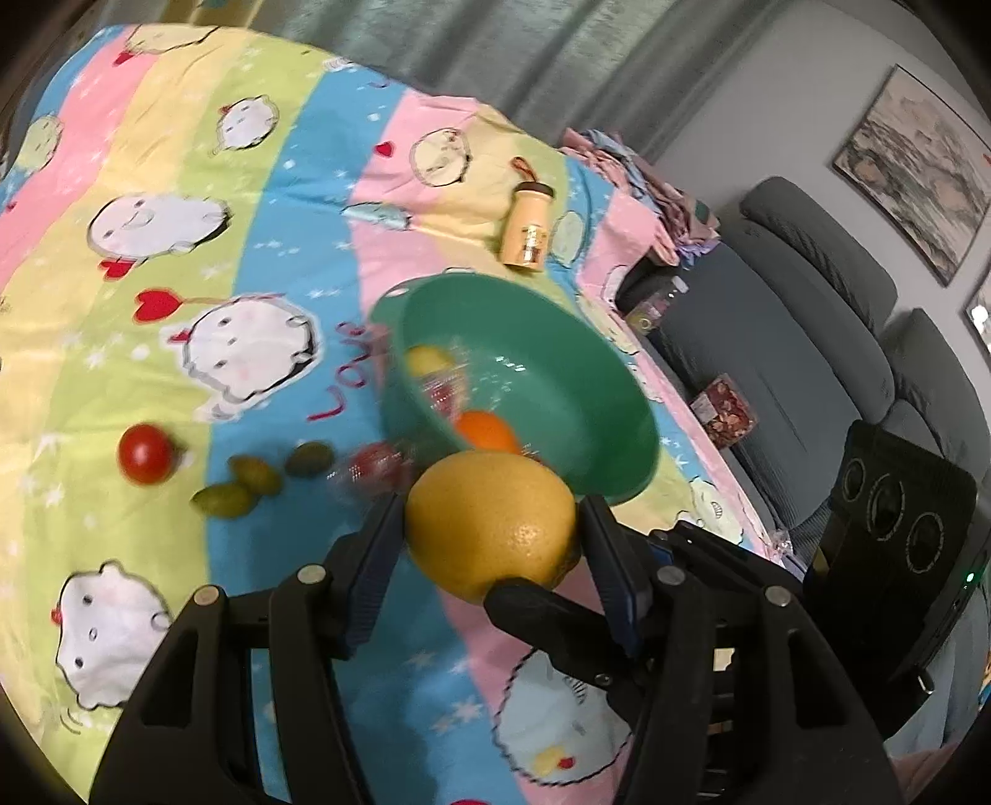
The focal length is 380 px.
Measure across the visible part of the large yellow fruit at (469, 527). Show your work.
Physical span ≈ 5.3 cm
Edge pixels: (407, 541), (575, 504)
Span in the image = √((575 - 407)² + (541 - 504)²) = 172 px
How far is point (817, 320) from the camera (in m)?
0.685
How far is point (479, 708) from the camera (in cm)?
14.7
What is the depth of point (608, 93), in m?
0.912
